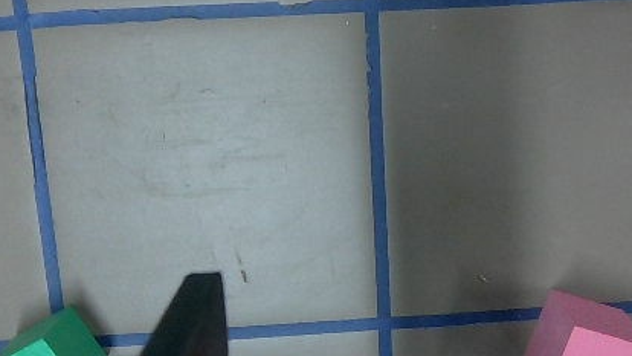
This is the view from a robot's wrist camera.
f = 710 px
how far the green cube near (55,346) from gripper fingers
About 43.4 cm.
